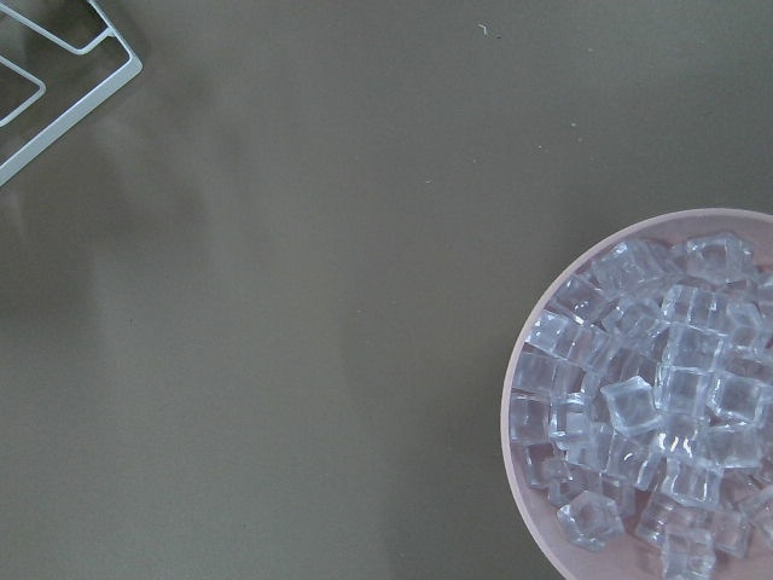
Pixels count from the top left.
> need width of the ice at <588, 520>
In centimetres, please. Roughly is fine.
3 centimetres or so.
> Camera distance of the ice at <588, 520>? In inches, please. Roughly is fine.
About 12 inches.
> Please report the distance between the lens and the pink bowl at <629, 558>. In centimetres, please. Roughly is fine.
The camera is 30 centimetres from the pink bowl at <629, 558>.
